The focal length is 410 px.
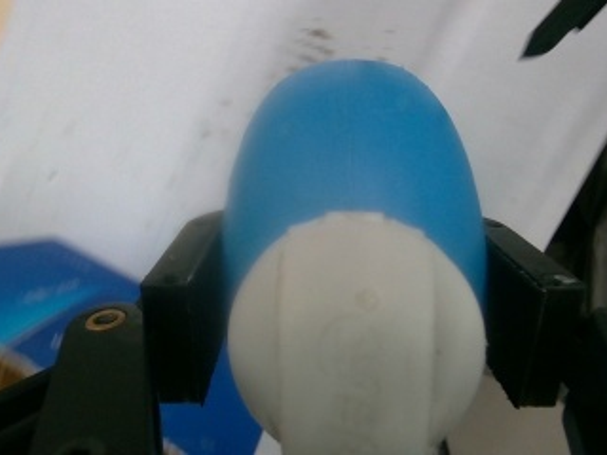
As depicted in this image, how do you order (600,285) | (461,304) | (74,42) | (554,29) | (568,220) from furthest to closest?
(568,220), (600,285), (74,42), (554,29), (461,304)

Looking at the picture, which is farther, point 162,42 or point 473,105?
point 162,42

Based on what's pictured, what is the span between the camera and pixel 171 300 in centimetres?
7.4

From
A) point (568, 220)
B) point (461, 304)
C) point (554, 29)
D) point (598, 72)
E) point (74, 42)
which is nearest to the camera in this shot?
point (461, 304)

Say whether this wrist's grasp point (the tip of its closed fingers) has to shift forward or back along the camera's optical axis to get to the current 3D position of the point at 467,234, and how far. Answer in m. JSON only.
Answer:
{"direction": "back", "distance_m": 0.030}

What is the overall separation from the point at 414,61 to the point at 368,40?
40mm

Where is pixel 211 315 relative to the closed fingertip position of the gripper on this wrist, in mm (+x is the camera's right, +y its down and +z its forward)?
(-28, 11, -27)

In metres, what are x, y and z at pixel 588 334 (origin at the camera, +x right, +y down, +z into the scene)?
(0.049, 0.018, 0.071)

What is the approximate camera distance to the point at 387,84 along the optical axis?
92mm

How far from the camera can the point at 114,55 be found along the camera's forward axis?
35.4 centimetres

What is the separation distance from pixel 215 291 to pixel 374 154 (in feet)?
0.144

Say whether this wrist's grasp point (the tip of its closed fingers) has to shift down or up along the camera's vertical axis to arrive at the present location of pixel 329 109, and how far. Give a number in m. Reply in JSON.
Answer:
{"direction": "up", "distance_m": 0.032}

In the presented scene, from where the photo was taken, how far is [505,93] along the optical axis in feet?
1.065

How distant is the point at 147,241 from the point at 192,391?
1.022 ft

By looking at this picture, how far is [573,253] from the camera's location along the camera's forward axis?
0.451m

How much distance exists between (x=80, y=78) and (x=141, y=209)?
0.415 feet

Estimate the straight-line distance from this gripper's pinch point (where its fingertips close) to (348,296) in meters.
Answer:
0.054

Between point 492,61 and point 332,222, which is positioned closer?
point 332,222

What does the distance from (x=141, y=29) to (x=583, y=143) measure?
0.374 metres

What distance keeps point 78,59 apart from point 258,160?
14.05 inches

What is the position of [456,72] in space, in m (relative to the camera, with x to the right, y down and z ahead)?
(0.121, -0.123, 0.327)

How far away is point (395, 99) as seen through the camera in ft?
0.294

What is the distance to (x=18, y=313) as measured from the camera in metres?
0.249

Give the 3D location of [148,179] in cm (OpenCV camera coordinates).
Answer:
(-13.6, -4.3, 36.2)

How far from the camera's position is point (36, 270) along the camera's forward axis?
30.8cm

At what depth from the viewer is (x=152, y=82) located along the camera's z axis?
1.158ft

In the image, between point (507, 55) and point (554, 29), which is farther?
point (507, 55)
